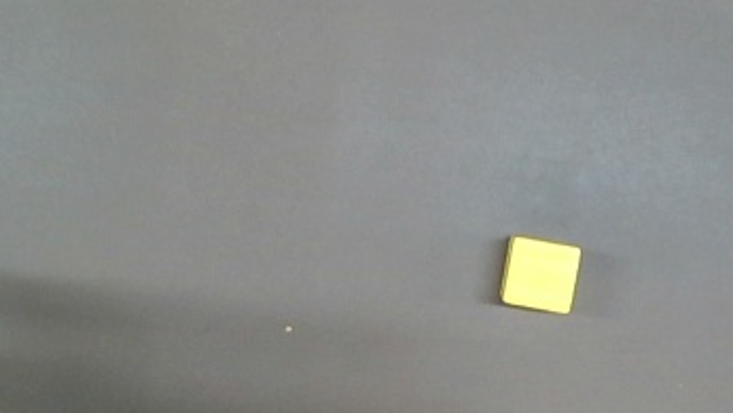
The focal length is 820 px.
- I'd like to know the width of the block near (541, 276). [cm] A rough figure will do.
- The width of the block near (541, 276) is 6 cm.
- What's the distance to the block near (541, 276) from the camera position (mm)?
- The depth of the block near (541, 276) is 595 mm.
